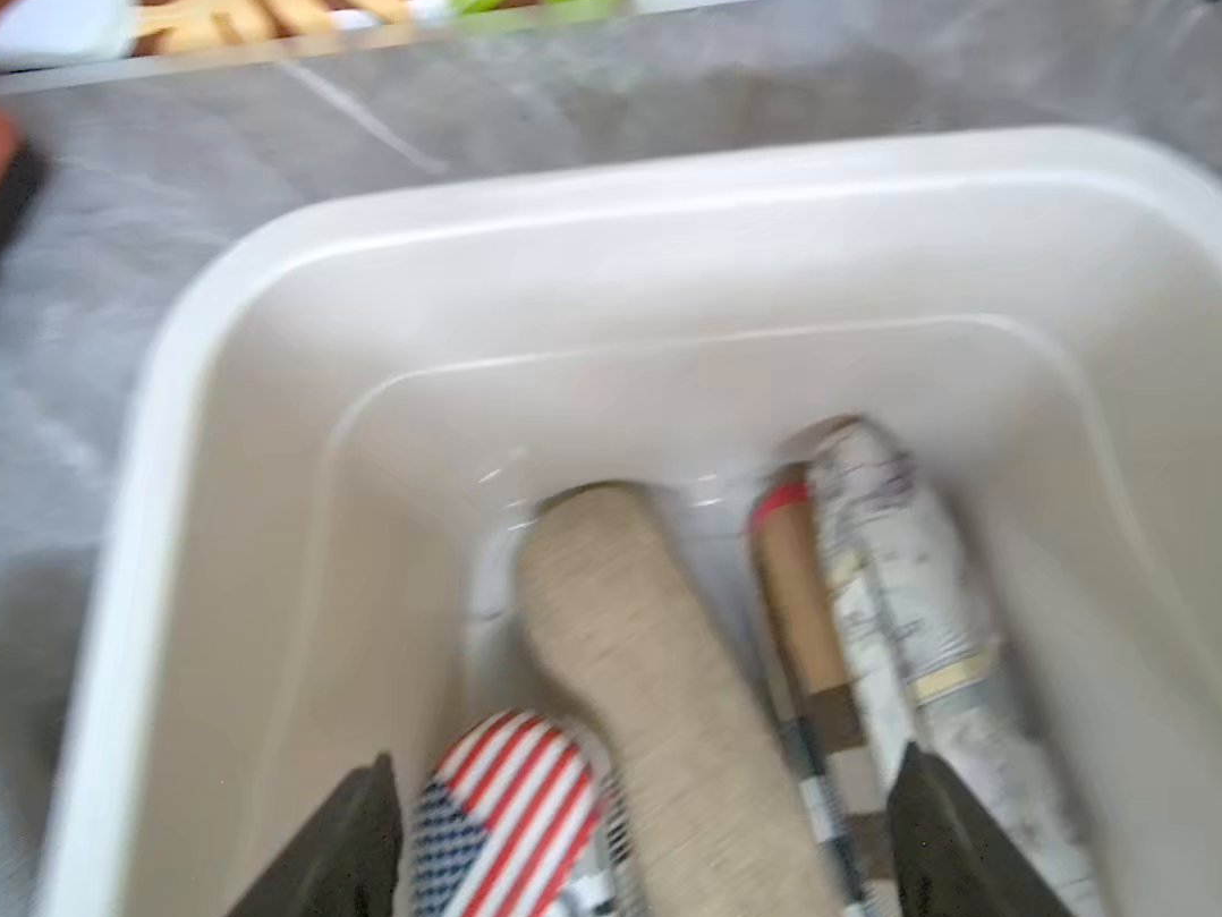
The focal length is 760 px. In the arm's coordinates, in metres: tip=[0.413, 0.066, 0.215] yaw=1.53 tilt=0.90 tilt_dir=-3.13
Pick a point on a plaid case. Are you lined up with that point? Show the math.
Plaid case: pixel (804, 642)
Spot straight below the gripper: (654, 782)
Error right in the image: about 0.048 m
Error up in the image: about 0.039 m
Image right, in the arm's axes = (cos(yaw), sin(yaw)) = (cos(1.53), sin(1.53)) = (0.041, 0.999)
Image up, in the arm's axes = (-sin(yaw), cos(yaw)) = (-0.999, 0.041)
Move = error right * image right + error up * image up = 0.048 * (0.041, 0.999) + 0.039 * (-0.999, 0.041) = (-0.037, 0.050) m
Target = tip + move = (0.413, 0.066) + (-0.037, 0.050) = (0.376, 0.116) m
Length of the move = sqrt((-0.037)^2 + 0.050^2) = 0.062 m
Lined up (within 0.02 m)? 0.062 >= 0.02, so no
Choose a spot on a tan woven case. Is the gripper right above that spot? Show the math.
Tan woven case: pixel (670, 735)
Spot straight below the gripper: (654, 782)
Error right in the image: about 0.004 m
Error up in the image: about 0.013 m
Image right, in the arm's axes = (cos(yaw), sin(yaw)) = (cos(1.53), sin(1.53)) = (0.041, 0.999)
Image up, in the arm's axes = (-sin(yaw), cos(yaw)) = (-0.999, 0.041)
Move = error right * image right + error up * image up = 0.004 * (0.041, 0.999) + 0.013 * (-0.999, 0.041) = (-0.013, 0.005) m
Target = tip + move = (0.413, 0.066) + (-0.013, 0.005) = (0.400, 0.071) m
Length of the move = sqrt((-0.013)^2 + 0.005^2) = 0.014 m
Lined up (within 0.02 m)? 0.014 < 0.02, so yes
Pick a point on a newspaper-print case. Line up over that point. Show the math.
Newspaper-print case: pixel (902, 568)
Spot straight below the gripper: (654, 782)
Error right in the image: about 0.071 m
Error up in the image: about 0.053 m
Image right, in the arm's axes = (cos(yaw), sin(yaw)) = (cos(1.53), sin(1.53)) = (0.041, 0.999)
Image up, in the arm's axes = (-sin(yaw), cos(yaw)) = (-0.999, 0.041)
Move = error right * image right + error up * image up = 0.071 * (0.041, 0.999) + 0.053 * (-0.999, 0.041) = (-0.050, 0.073) m
Target = tip + move = (0.413, 0.066) + (-0.050, 0.073) = (0.363, 0.139) m
Length of the move = sqrt((-0.050)^2 + 0.073^2) = 0.088 m
Lined up before moving (within 0.02 m)? 0.088 >= 0.02, so no
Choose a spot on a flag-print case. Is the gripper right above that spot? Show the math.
Flag-print case: pixel (516, 829)
Spot straight below the gripper: (654, 782)
Error right in the image: about -0.041 m
Error up in the image: about -0.012 m
Image right, in the arm's axes = (cos(yaw), sin(yaw)) = (cos(1.53), sin(1.53)) = (0.041, 0.999)
Image up, in the arm's axes = (-sin(yaw), cos(yaw)) = (-0.999, 0.041)
Move = error right * image right + error up * image up = -0.041 * (0.041, 0.999) + (-0.012) * (-0.999, 0.041) = (0.010, -0.041) m
Target = tip + move = (0.413, 0.066) + (0.010, -0.041) = (0.423, 0.025) m
Length of the move = sqrt(0.010^2 + (-0.041)^2) = 0.042 m
Lined up (within 0.02 m)? 0.042 >= 0.02, so no
